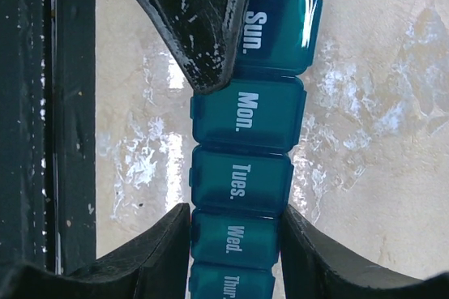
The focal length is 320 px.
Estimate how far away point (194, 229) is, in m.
0.137
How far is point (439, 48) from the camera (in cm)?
24.7
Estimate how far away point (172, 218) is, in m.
0.120
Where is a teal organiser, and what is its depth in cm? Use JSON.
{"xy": [247, 122], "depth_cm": 11.9}
